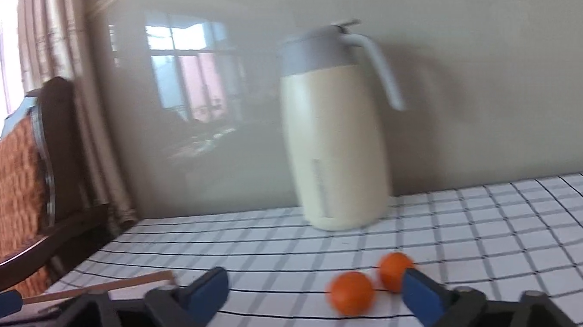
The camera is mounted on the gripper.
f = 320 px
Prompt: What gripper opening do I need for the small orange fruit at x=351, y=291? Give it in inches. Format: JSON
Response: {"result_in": 1.5}

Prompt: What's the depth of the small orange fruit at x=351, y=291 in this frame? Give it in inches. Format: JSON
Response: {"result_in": 10.2}

